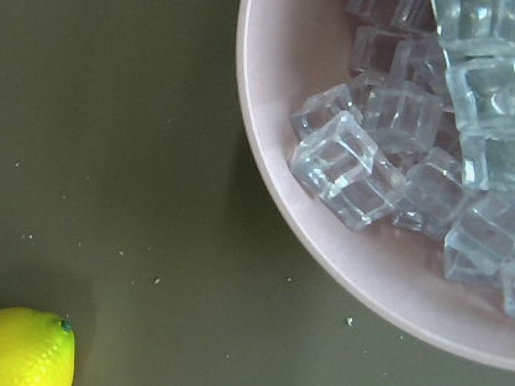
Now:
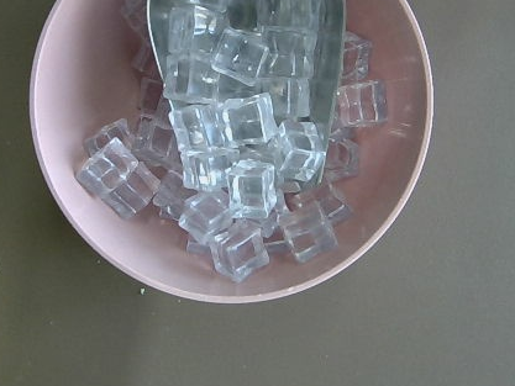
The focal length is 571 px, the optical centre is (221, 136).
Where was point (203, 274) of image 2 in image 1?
[484, 318]
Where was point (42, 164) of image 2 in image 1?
[256, 151]
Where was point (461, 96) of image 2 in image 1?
out of view
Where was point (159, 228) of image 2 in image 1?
[396, 243]
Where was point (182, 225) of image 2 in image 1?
[450, 242]
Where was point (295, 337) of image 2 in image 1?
out of view
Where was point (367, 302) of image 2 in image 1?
out of view
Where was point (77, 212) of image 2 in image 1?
[304, 223]
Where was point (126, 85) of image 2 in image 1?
[336, 39]
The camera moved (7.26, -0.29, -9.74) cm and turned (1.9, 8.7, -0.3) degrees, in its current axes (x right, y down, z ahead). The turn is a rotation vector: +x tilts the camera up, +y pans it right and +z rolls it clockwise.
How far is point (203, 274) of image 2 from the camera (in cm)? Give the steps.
Match in image 1: (484, 318)
Lens distortion: small
With the camera's turn undone = (484, 318) rotated by (-1.9, -8.7, 0.3) degrees = (386, 329)
Shift in x = 386 - 203 = 183 px
Pixels from centre = 386 - 221 = 165 px
Depth = (focal length * move right - pixels from centre * move ahead) / shift = (571 * 7.26 - 165 * (-9.74)) / 183 = (4145.46 - (-1607.1)) / 183 = 5752.56 / 183 = 31.4 cm
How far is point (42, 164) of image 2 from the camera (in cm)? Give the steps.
Match in image 1: (256, 151)
Lens distortion: small
With the camera's turn undone = (256, 151) rotated by (-1.9, -8.7, 0.3) degrees = (169, 170)
Shift in x = 169 - 42 = 127 px
Pixels from centre = 169 - 221 = -52 px
Depth = (focal length * move right - pixels from centre * move ahead) / shift = (571 * 7.26 - (-52) * (-9.74)) / 127 = (4145.46 - 506.48) / 127 = 3638.98 / 127 = 28.7 cm
